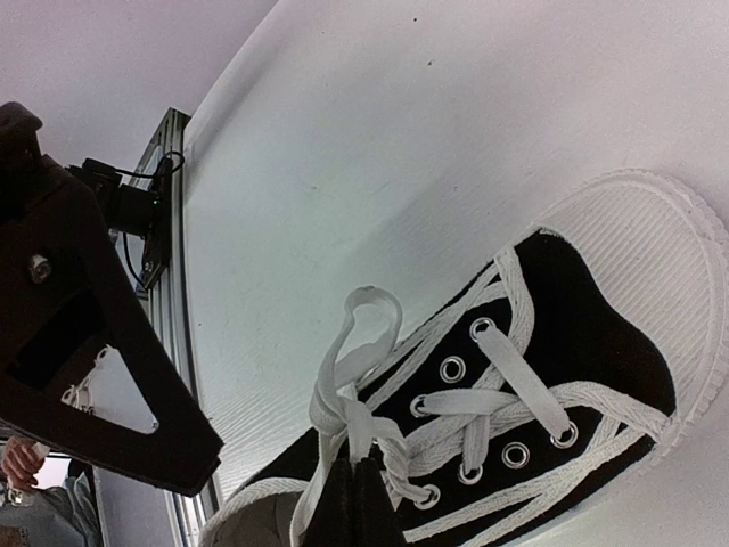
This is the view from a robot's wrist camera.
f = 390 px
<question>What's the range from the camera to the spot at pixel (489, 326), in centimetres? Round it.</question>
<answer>12</answer>
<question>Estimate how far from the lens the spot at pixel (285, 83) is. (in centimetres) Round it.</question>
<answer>35</answer>
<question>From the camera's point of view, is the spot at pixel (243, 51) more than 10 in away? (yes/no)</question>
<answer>yes</answer>
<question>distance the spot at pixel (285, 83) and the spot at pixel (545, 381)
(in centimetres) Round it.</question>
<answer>35</answer>
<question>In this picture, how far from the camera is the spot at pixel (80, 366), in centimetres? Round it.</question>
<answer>10</answer>
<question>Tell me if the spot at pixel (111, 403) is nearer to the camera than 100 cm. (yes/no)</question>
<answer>yes</answer>
